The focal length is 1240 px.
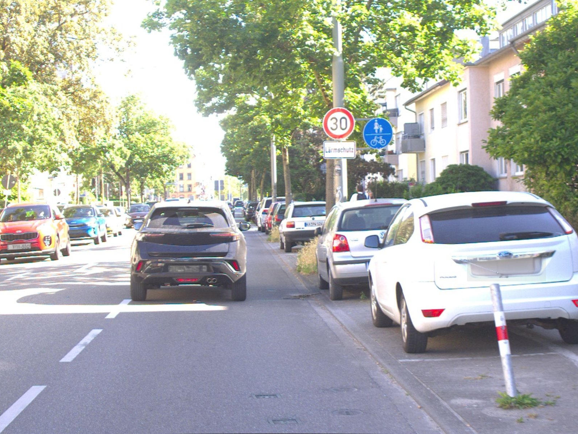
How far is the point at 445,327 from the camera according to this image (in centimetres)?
1119

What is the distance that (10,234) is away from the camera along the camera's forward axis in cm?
3328

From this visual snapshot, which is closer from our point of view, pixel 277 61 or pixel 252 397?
pixel 252 397

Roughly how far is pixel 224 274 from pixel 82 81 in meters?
43.5

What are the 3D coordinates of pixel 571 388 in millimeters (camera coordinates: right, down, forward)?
(2124, 1280, 9335)

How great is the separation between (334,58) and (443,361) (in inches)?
528

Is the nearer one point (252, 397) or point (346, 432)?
point (346, 432)

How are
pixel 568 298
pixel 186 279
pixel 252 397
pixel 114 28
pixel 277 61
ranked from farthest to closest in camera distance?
pixel 114 28 → pixel 277 61 → pixel 186 279 → pixel 568 298 → pixel 252 397

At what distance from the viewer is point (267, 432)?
26.4ft

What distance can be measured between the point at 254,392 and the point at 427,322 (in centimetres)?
214

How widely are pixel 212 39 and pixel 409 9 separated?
577 cm

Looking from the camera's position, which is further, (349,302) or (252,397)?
(349,302)

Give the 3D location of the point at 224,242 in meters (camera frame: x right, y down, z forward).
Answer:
(-0.94, 0.36, 18.08)

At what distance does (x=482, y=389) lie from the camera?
375 inches

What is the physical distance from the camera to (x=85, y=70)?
205ft

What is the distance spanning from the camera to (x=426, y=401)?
918cm

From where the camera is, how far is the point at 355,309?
16920 millimetres

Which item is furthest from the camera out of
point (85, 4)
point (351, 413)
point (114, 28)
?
point (85, 4)

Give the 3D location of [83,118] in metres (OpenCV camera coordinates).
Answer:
(-9.58, -4.59, 57.70)

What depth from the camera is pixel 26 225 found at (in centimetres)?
3331

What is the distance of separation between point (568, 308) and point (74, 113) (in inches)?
1884

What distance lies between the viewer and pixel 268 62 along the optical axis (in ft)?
81.1

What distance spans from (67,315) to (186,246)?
90.1 inches
